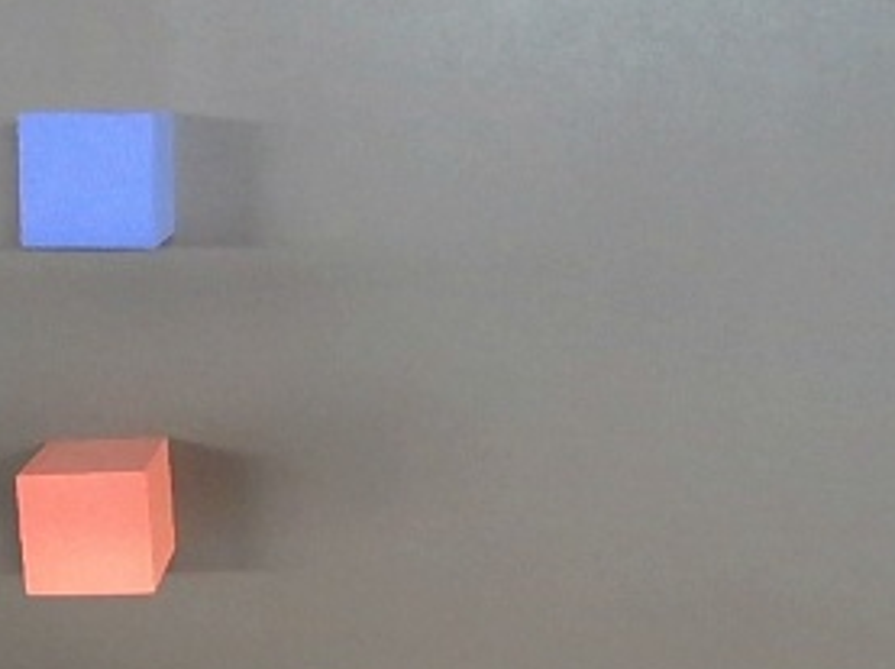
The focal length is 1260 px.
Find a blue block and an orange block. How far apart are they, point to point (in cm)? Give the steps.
Blue block: pixel (92, 169), depth ≈ 55.0 cm
Orange block: pixel (92, 492), depth ≈ 58.3 cm
Offset in the image plane ≈ 14.7 cm
Depth offset = 58.3 - 55.0 = 3.3 cm
Straight-line distance = √(offset in the image plane² + depth offset²) = √(14.7² + 3.3²) = 15.1 cm
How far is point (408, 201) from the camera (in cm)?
61.4
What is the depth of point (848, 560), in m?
0.643
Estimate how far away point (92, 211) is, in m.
0.554
